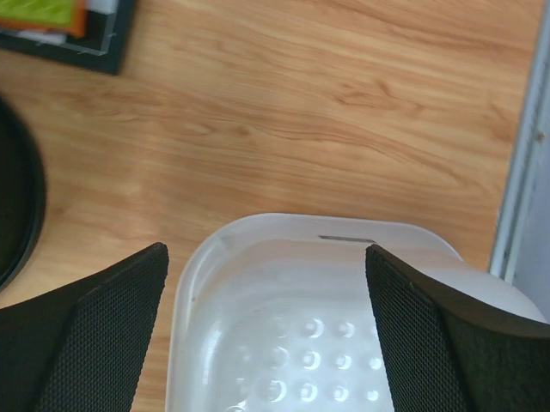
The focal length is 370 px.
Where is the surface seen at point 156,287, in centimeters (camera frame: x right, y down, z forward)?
(-4.4, 3.0, 13.8)

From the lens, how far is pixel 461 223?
0.357 meters

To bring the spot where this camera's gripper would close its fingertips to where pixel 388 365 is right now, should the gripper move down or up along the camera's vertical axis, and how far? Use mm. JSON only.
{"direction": "down", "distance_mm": 32}

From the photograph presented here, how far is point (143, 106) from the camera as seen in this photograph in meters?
0.341

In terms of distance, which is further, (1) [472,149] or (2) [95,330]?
(1) [472,149]

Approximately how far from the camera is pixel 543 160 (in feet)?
1.333

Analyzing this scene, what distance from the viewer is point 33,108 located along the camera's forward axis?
13.25 inches

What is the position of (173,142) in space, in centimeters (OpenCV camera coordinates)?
(-9.4, -5.9, 34.3)

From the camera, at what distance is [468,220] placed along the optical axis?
0.358m

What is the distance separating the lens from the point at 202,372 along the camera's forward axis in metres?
0.197

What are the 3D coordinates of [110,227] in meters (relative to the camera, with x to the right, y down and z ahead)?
(-0.152, 0.020, 0.342)

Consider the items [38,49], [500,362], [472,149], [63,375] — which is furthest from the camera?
[472,149]

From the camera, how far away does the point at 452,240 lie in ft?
1.172

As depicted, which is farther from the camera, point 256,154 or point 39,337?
point 256,154

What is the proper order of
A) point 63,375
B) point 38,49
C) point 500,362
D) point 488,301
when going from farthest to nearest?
point 38,49 > point 488,301 > point 63,375 > point 500,362

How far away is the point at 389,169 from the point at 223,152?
0.160 metres

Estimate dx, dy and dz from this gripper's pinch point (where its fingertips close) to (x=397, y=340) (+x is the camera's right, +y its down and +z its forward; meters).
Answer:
(0.040, 0.021, -0.040)

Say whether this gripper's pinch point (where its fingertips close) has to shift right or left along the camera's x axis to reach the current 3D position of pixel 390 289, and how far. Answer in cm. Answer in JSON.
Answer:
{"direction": "right", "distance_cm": 4.0}

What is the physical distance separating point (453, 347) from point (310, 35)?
0.334m

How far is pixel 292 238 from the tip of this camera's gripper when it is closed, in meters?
0.191

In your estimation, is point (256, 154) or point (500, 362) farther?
point (256, 154)

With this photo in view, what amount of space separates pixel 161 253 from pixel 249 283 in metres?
0.068

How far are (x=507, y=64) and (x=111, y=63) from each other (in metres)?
0.374

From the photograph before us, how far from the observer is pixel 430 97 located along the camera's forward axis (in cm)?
35.4

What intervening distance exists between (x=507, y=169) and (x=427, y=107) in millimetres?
101

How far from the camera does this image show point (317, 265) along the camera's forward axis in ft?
0.682

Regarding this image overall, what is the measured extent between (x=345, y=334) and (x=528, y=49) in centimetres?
35.0
